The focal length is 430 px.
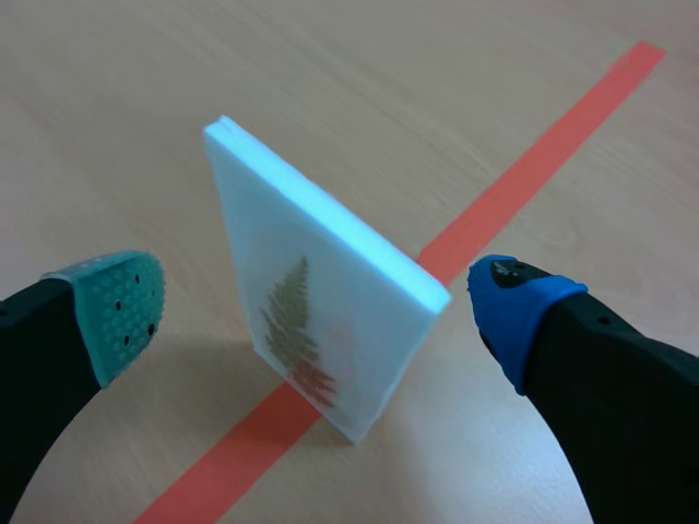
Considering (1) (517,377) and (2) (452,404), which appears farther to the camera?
(2) (452,404)

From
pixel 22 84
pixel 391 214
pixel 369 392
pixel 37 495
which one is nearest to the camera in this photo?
pixel 369 392

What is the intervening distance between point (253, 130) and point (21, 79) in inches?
5.96

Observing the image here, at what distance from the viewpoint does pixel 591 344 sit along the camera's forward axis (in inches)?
3.11

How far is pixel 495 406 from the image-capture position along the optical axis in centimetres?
17.4

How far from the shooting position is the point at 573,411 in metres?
0.085

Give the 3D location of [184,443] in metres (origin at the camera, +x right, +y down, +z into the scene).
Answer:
(-0.066, 0.070, 0.161)

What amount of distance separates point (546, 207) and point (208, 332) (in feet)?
0.594

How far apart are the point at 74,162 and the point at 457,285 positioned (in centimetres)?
21.1

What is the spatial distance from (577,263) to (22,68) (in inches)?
13.55

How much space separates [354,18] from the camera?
30.6 centimetres

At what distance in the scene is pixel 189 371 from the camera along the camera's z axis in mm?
175

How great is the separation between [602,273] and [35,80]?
342 mm

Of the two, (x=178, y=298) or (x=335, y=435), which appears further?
(x=178, y=298)

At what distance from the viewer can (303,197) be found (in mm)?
81

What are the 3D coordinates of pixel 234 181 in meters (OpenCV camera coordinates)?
(-0.026, -0.017, 0.090)

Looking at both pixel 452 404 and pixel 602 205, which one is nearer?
pixel 452 404

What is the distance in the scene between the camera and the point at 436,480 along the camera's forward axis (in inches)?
6.28

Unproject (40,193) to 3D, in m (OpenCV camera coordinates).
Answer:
(-0.162, -0.034, 0.216)

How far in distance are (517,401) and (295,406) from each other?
9.1 centimetres

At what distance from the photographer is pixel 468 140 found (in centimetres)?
25.0

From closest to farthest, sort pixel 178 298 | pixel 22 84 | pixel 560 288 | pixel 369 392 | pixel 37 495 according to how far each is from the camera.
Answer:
pixel 560 288, pixel 369 392, pixel 37 495, pixel 178 298, pixel 22 84

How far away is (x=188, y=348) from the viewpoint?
18.0cm
